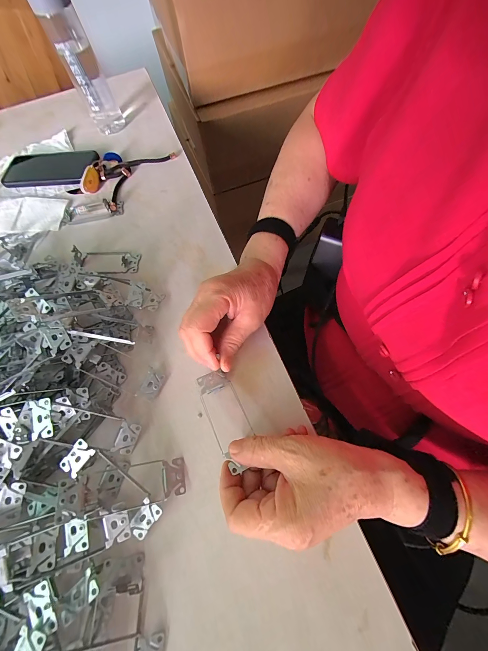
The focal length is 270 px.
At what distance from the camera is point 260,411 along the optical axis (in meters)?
0.291

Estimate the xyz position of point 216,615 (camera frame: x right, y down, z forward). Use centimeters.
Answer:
(-2.4, 24.7, 22.7)

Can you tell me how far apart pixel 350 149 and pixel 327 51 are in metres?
0.584

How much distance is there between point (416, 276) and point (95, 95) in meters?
0.608

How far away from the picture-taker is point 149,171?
1.531 feet

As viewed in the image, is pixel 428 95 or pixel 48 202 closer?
pixel 428 95

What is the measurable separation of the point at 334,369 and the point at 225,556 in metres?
0.246

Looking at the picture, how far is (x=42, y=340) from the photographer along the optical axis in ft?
0.927

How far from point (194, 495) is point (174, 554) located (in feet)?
0.161

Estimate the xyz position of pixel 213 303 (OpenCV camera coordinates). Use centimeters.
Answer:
(-2.9, -2.1, 25.8)

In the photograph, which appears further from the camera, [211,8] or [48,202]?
[211,8]

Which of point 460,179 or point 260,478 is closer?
point 460,179

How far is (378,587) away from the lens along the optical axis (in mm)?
223

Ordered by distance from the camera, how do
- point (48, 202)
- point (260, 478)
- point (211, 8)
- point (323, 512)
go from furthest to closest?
point (211, 8) → point (48, 202) → point (260, 478) → point (323, 512)

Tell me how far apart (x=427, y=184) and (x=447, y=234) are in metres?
0.037

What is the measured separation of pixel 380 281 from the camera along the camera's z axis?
0.222 meters

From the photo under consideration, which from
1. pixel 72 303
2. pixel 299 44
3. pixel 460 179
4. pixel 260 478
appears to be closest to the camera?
pixel 460 179

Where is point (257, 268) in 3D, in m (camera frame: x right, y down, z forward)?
(0.015, -0.064, 0.297)

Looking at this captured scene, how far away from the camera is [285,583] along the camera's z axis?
9.09 inches

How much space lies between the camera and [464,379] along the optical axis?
0.188m

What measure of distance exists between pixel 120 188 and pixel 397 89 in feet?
1.345

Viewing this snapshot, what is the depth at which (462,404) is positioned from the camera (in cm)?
19.7

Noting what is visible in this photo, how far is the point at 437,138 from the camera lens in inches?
6.84
